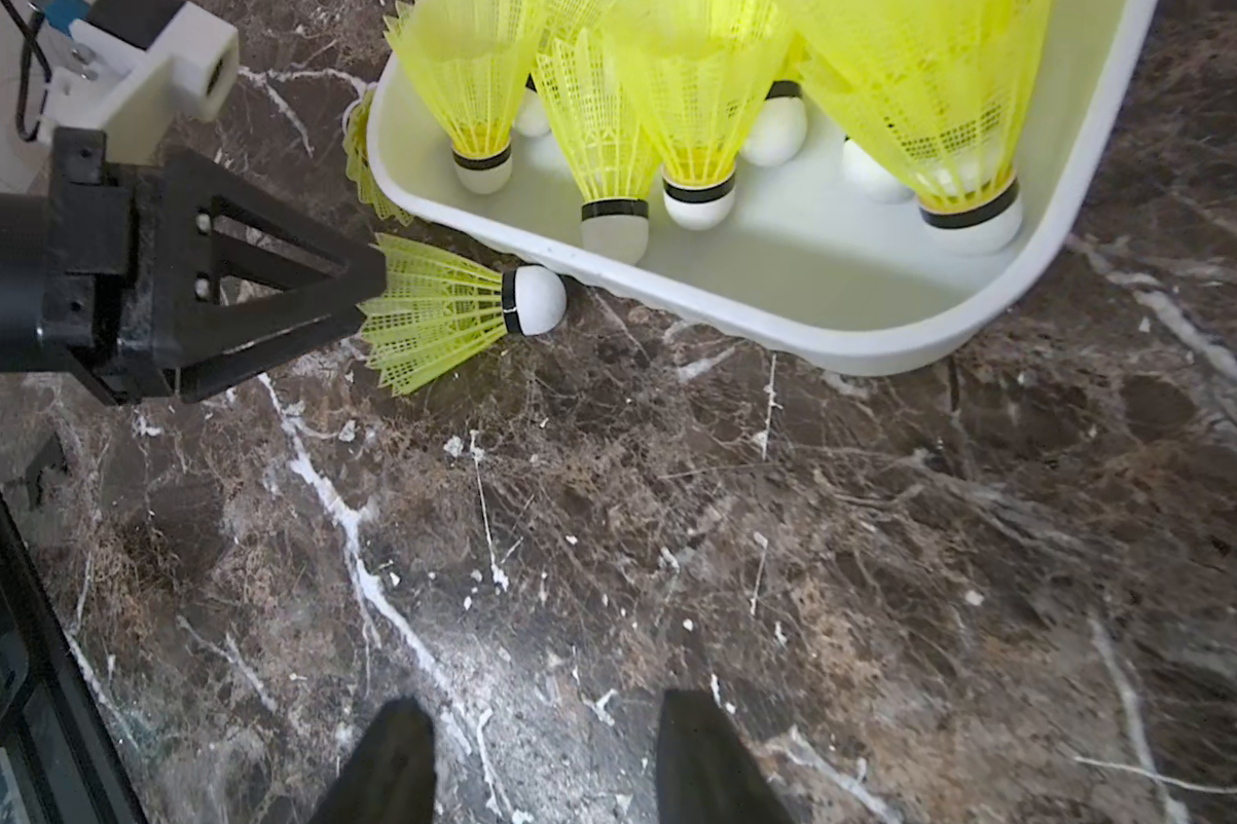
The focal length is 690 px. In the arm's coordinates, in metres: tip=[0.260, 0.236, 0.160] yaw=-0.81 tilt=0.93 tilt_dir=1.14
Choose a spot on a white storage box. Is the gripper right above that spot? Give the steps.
White storage box: at (820, 275)
Spot straight below the gripper: (763, 673)
Gap right in the image ≈ 0.034 m
Gap up in the image ≈ 0.121 m
Image right, in the arm's axes = (cos(yaw), sin(yaw)) = (cos(-0.81), sin(-0.81)) = (0.689, -0.724)
Image up, in the arm's axes = (-sin(yaw), cos(yaw)) = (0.724, 0.689)
Move = gap right × image right + gap up × image up = 0.034 × (0.689, -0.724) + 0.121 × (0.724, 0.689) = (0.111, 0.059) m
New position = tip + move = (0.260, 0.236) + (0.111, 0.059) = (0.371, 0.295) m
Distance to move = √(0.111² + 0.059²) = 0.126 m
Lined up (within 0.02 m)? 0.126 ≥ 0.02, so no
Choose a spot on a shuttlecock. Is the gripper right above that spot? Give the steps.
Shuttlecock: at (449, 305)
Spot straight below the gripper: (763, 673)
Gap right in the image ≈ -0.106 m
Gap up in the image ≈ 0.127 m
Image right, in the arm's axes = (cos(yaw), sin(yaw)) = (cos(-0.81), sin(-0.81)) = (0.689, -0.724)
Image up, in the arm's axes = (-sin(yaw), cos(yaw)) = (0.724, 0.689)
Move = gap right × image right + gap up × image up = -0.106 × (0.689, -0.724) + 0.127 × (0.724, 0.689) = (0.019, 0.164) m
New position = tip + move = (0.260, 0.236) + (0.019, 0.164) = (0.279, 0.400) m
Distance to move = √(0.019² + 0.164²) = 0.165 m
Lined up (within 0.02 m)? 0.165 ≥ 0.02, so no
